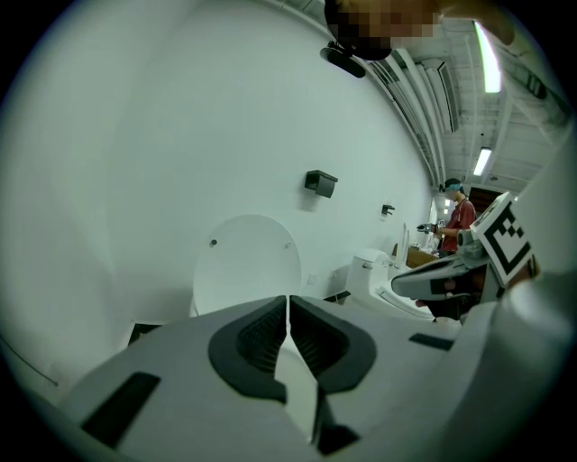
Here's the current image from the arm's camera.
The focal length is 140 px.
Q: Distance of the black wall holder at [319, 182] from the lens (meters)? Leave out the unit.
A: 0.730
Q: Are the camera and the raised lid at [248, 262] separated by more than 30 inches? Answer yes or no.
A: No.
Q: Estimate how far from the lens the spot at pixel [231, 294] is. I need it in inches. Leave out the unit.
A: 15.3
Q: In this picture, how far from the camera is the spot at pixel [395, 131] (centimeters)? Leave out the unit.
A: 126.2
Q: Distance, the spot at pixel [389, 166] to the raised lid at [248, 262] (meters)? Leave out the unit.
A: 1.815
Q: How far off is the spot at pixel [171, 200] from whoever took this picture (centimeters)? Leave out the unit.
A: 49.8
